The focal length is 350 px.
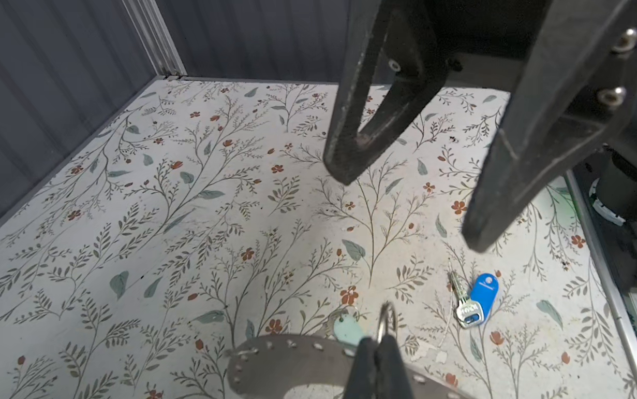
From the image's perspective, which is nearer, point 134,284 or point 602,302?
point 602,302

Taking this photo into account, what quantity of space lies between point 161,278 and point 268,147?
209 millimetres

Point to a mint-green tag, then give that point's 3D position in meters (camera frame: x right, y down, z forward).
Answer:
[346, 329], at (0.029, 0.110, 0.337)

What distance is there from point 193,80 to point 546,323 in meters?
0.692

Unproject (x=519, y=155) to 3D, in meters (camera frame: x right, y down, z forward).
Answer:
(0.050, -0.010, 0.079)

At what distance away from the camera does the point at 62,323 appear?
0.407 m

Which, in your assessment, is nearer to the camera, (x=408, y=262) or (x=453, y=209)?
(x=408, y=262)

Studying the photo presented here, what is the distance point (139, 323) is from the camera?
1.279 ft

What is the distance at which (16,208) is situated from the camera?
1.818ft

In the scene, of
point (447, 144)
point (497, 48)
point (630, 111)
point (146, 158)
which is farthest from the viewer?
point (146, 158)

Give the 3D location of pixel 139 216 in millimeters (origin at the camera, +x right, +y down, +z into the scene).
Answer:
(-217, 16, 484)

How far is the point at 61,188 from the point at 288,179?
0.314 metres

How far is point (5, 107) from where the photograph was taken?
0.538 metres

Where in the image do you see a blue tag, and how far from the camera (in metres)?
[478,294], 0.323 metres

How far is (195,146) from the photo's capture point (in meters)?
0.561

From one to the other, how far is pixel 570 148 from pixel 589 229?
0.340 meters

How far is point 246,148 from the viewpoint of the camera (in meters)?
0.540

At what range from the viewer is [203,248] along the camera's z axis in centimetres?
43.4

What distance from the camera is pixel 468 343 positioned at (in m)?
0.311
